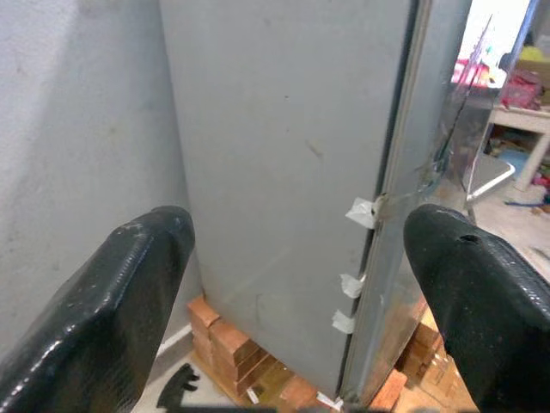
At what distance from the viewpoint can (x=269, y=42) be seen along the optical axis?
1.346 feet

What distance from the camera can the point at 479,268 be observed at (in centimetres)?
6.9

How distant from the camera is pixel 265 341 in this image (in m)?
0.714

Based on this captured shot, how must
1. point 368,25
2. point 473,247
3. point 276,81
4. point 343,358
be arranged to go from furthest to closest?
point 343,358 > point 276,81 > point 368,25 > point 473,247

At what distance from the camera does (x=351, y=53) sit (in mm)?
342

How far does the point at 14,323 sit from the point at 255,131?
21.86 inches

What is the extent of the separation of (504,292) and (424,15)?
29.6cm

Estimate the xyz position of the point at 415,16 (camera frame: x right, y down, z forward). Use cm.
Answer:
(11.6, -16.0, 29.1)

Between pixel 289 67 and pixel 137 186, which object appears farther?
pixel 137 186

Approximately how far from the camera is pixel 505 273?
0.065 meters

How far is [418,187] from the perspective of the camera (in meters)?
0.364

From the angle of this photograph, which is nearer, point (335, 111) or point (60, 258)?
point (335, 111)

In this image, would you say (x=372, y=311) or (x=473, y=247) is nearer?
(x=473, y=247)

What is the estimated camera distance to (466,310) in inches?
2.89

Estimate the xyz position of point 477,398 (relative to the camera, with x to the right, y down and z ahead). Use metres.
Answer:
(0.042, 0.040, 0.072)

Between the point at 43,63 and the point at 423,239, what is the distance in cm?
59.7

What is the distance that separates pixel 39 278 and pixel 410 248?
0.706 meters

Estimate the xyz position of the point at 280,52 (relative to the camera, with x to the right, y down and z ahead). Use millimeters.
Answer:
(3, -180, 404)

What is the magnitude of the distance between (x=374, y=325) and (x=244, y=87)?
0.387 m

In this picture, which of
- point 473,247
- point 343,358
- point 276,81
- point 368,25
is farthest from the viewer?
point 343,358

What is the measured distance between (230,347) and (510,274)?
80.5cm

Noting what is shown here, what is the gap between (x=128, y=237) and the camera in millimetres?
73

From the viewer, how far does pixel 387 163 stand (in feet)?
1.211
